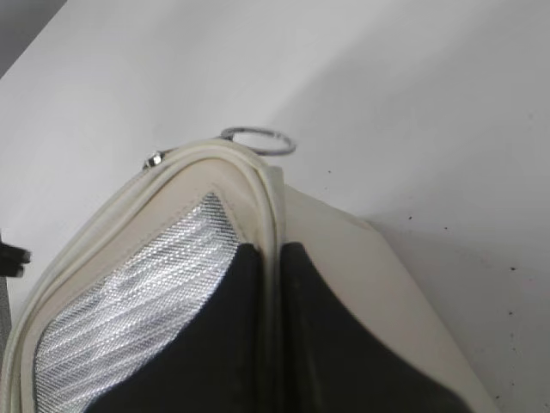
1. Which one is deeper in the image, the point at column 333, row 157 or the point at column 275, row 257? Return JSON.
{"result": "point at column 333, row 157"}
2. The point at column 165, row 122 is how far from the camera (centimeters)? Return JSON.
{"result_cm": 34}
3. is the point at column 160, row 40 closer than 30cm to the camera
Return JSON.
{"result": false}
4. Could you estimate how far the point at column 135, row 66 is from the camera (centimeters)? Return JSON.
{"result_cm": 37}
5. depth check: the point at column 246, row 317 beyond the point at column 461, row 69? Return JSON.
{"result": false}
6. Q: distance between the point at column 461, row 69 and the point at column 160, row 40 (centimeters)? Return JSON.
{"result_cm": 25}
